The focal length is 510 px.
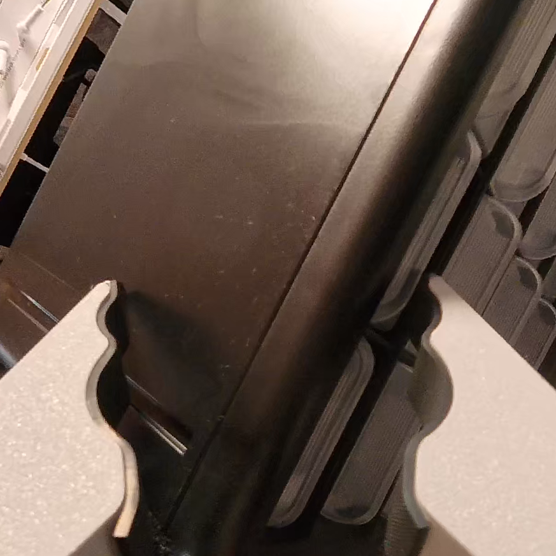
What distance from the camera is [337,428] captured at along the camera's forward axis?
134 millimetres

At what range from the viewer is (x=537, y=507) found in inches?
2.71

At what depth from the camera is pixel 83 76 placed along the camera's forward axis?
159.4 cm

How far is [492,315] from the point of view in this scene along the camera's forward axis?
0.20m

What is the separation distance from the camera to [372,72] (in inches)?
5.07

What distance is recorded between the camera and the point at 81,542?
6.3cm

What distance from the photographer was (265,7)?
164 mm
